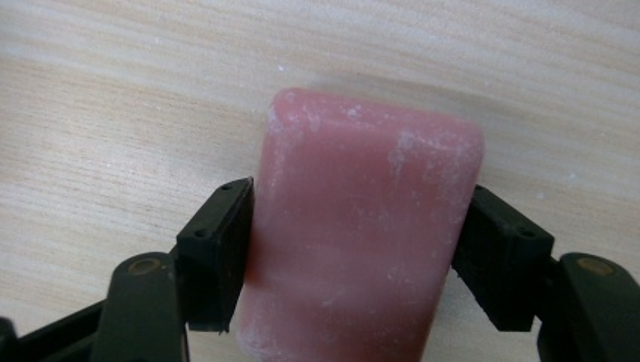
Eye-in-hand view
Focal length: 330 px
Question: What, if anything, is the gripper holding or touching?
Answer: The gripper is holding a pink block that resembles a bar of soap.

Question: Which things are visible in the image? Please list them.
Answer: Pink block, black gripper fingers, wood-grain surface

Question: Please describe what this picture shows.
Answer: The picture shows a pink, rounded rectangular block with whitish marks positioned between two black gripper fingers, above a pale wood-grain surface.

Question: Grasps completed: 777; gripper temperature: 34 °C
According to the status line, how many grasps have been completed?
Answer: A total of 777 grasps have been completed.

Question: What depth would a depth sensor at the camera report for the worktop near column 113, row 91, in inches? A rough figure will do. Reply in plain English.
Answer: Roughly 4 inches.

